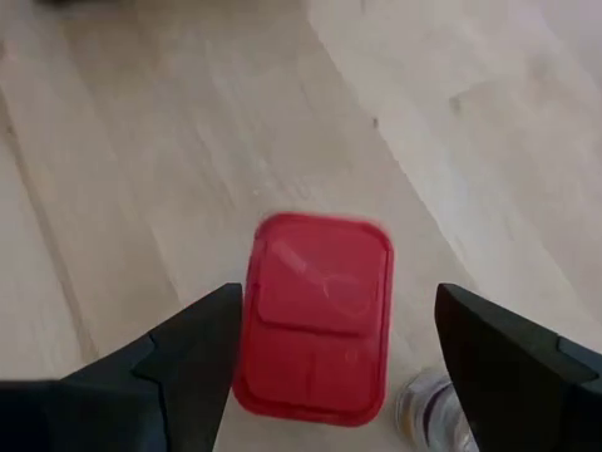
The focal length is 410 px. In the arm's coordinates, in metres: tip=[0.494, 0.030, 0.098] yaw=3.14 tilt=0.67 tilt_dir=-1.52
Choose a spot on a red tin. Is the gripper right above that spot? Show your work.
Red tin: pixel (315, 314)
Going straight down, the gripper lands at: (336, 305)
Offset right in the image ≈ -0.007 m
Offset up in the image ≈ -0.003 m
Image right, in the arm's axes = (cos(yaw), sin(yaw)) = (cos(3.14), sin(3.14)) = (-1.000, 0.002)
Image up, in the arm's axes = (-sin(yaw), cos(yaw)) = (-0.002, -1.000)
Move = offset right · image right + offset up · image up = -0.007 · (-1.000, 0.002) + (-0.003) · (-0.002, -1.000) = (0.007, 0.003) m
Goal = tip + move = (0.494, 0.030) + (0.007, 0.003) = (0.501, 0.033) m
Distance to move = √(0.007² + 0.003²) = 0.008 m
Lined up (within 0.02 m)? 0.008 < 0.02, so yes
